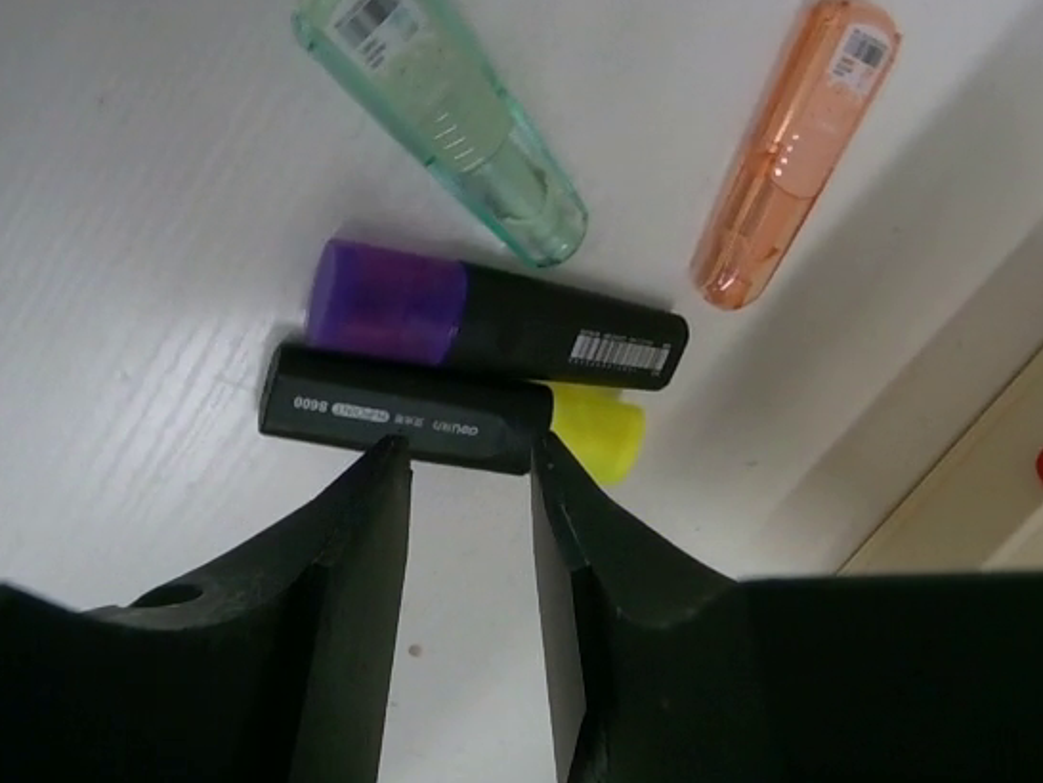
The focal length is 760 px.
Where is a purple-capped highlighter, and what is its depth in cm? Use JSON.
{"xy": [388, 304], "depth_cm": 17.6}
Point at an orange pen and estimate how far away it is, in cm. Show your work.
Pixel: (843, 52)
Opposite edges: (709, 300), (870, 4)
Size in the image = sqrt((870 - 709)**2 + (300 - 4)**2) = 337 px
Physical size ~ 8.4 cm
Depth = focal length * physical size / size in the image = 760 * 8.4 / 337 = 18.9 cm
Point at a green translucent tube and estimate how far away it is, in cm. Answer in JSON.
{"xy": [375, 21], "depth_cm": 14.9}
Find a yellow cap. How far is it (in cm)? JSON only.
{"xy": [600, 428], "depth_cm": 21.4}
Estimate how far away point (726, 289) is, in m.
0.214
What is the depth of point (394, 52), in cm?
15.2
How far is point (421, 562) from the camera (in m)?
0.231
